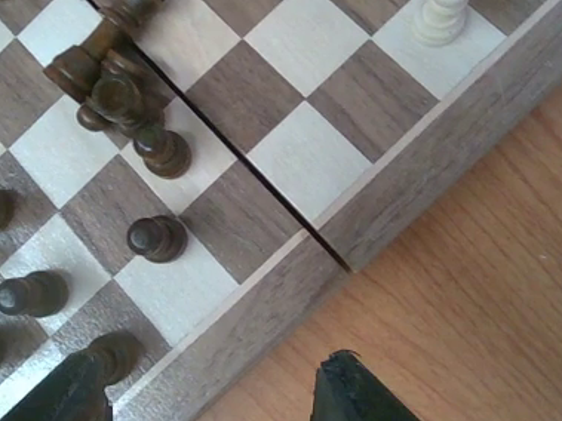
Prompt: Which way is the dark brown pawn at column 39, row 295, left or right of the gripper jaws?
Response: Left

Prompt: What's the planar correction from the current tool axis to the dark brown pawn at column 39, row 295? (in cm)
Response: 5.3 cm left and 4.0 cm down

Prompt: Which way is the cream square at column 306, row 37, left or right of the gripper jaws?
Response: Right

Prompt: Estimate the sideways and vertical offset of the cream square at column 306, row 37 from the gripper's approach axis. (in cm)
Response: 3.2 cm right and 2.9 cm up

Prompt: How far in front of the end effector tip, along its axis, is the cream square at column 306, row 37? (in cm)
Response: 12.7 cm

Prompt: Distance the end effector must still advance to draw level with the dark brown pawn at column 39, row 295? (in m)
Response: 0.075 m

